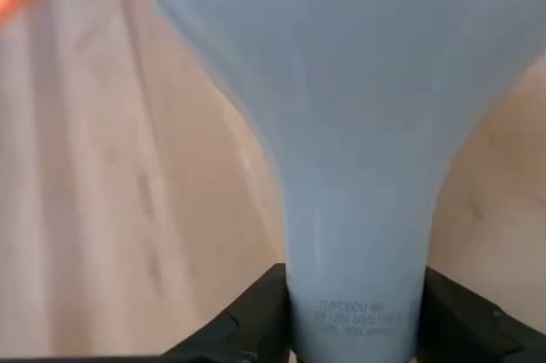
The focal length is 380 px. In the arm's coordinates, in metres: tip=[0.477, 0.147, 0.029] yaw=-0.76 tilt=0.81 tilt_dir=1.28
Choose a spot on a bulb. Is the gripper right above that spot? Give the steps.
Bulb: at (353, 176)
Spot straight below the gripper: (357, 281)
Offset right in the image ≈ 0.016 m
Offset up in the image ≈ 0.011 m
Image right, in the arm's axes = (cos(yaw), sin(yaw)) = (cos(-0.76), sin(-0.76)) = (0.725, -0.689)
Image up, in the arm's axes = (-sin(yaw), cos(yaw)) = (0.689, 0.725)
Move = offset right * image right + offset up * image up = 0.016 * (0.725, -0.689) + 0.011 * (0.689, 0.725) = (0.019, -0.003) m
New position = tip + move = (0.477, 0.147) + (0.019, -0.003) = (0.496, 0.144) m
Distance to move = sqrt(0.019^2 + (-0.003)^2) = 0.019 m
Lined up (within 0.02 m)? 0.019 < 0.02, so yes
